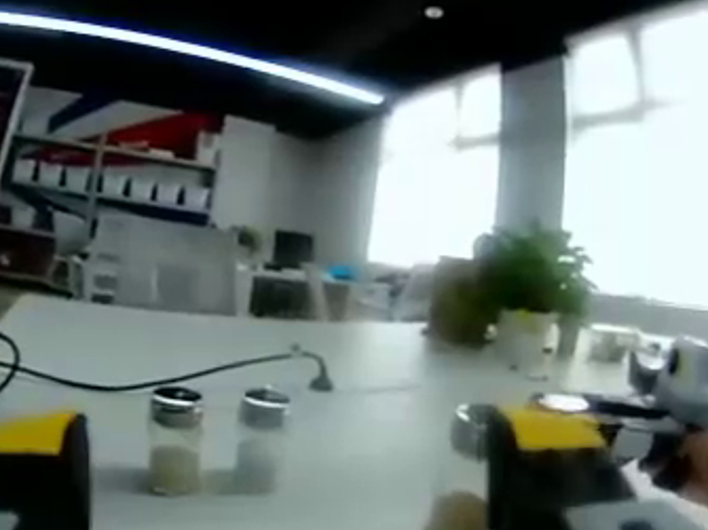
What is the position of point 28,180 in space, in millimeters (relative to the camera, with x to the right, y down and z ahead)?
(-3554, -872, 3828)

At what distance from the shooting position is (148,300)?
138.7 centimetres

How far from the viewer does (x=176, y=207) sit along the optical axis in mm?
4672

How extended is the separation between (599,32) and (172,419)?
317.3cm

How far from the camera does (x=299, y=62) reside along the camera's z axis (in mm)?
3920

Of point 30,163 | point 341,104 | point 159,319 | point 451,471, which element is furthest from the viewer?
point 341,104

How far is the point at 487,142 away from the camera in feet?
11.02

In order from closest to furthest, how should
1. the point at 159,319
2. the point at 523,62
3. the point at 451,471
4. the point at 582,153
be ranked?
the point at 451,471
the point at 159,319
the point at 582,153
the point at 523,62

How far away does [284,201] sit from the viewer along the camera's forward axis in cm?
545.5

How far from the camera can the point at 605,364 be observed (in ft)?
3.62

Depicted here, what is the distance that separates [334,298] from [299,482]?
281.0 centimetres

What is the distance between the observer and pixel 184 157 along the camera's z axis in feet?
15.91

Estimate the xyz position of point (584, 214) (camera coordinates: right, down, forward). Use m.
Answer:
(1.496, -0.288, 2.559)

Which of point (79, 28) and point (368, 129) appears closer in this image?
point (79, 28)

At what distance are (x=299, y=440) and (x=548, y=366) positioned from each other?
801mm

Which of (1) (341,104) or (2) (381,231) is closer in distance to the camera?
(2) (381,231)

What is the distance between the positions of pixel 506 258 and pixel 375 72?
3486mm

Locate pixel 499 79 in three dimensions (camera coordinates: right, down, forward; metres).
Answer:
(1.214, -1.445, 3.190)

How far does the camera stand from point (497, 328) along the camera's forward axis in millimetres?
1140

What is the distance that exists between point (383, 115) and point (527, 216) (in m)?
2.29

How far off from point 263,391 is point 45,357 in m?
0.41

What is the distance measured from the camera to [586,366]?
1.06m

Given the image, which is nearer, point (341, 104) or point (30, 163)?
point (30, 163)
